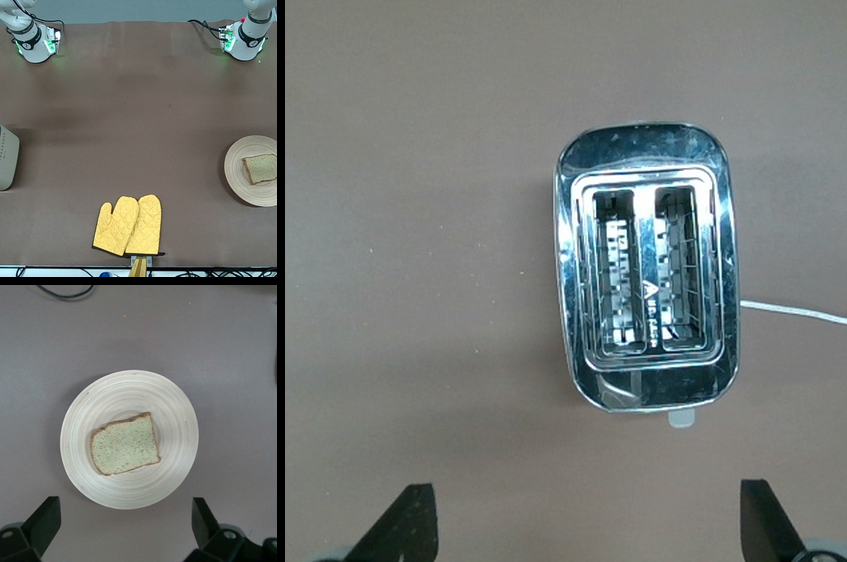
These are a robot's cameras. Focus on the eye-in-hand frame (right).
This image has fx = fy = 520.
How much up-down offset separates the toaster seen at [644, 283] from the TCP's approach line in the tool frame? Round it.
up: 4 cm

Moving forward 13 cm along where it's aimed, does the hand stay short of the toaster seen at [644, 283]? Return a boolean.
true

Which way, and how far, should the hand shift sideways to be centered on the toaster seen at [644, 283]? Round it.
right: 3 cm

